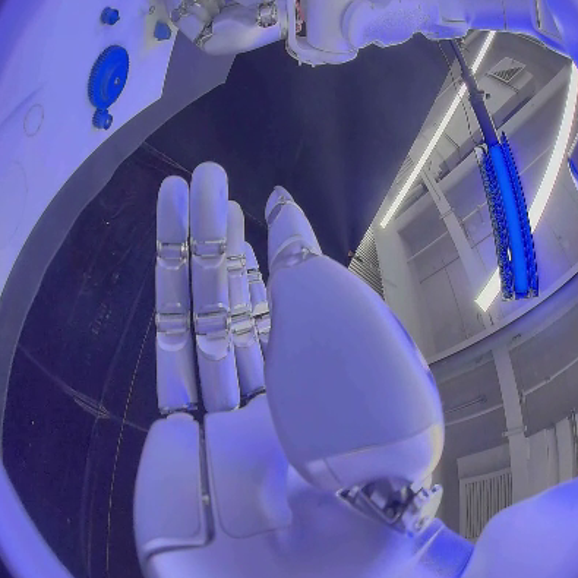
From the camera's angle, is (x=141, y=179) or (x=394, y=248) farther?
(x=394, y=248)

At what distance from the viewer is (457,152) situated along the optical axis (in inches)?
87.61

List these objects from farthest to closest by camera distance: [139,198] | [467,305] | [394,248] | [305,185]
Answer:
[394,248]
[467,305]
[305,185]
[139,198]

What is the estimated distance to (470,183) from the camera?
1909 mm

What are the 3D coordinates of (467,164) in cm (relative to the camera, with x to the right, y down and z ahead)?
(267.3, -147.4, 195.7)

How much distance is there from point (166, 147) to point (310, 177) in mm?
752

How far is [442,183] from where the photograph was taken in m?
2.383

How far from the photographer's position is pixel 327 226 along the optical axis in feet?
3.971

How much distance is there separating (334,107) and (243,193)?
600 mm

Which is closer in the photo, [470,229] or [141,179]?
[141,179]

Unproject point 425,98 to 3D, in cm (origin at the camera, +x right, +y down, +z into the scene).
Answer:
(89.4, -101.4, 86.7)

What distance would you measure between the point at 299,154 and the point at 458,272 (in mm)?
2599

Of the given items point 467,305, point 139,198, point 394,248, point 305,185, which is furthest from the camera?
point 394,248

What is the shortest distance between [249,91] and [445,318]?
2.953 m

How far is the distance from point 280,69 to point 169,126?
0.538 m

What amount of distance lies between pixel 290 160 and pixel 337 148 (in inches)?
10.71

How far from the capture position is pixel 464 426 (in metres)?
1.499

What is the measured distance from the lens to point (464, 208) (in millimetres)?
1982

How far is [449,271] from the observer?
2236 millimetres

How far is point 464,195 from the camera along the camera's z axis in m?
1.996

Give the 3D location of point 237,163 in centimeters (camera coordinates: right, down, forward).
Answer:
(-25.9, -48.9, 87.7)

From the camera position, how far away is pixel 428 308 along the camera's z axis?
2.487 meters
